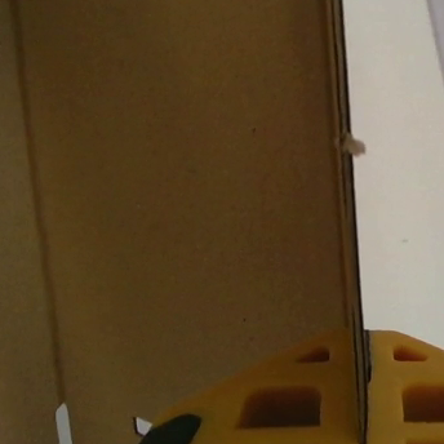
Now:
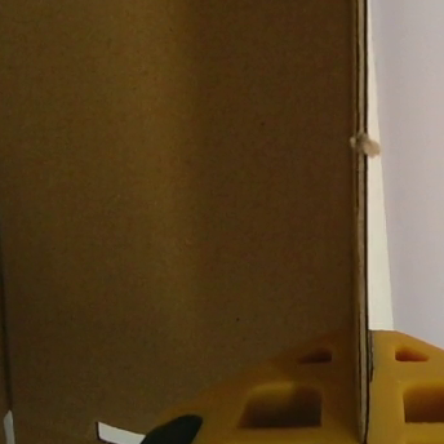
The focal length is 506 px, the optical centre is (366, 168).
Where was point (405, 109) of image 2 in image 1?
out of view
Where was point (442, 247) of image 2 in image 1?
out of view
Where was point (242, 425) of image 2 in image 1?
on the gripper
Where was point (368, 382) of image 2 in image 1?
on the gripper
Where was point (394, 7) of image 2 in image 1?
out of view
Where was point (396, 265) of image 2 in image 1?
out of view
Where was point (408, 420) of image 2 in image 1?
on the gripper
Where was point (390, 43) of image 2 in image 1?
out of view
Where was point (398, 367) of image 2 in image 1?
on the gripper
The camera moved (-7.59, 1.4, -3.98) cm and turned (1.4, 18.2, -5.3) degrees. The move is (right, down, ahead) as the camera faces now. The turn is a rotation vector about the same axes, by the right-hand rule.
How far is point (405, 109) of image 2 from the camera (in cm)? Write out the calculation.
In image 1: out of view, so can't triangulate
Estimated depth ≈ 51.7 cm
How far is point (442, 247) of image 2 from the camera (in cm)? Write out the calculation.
In image 1: out of view, so can't triangulate
Estimated depth ≈ 53.7 cm
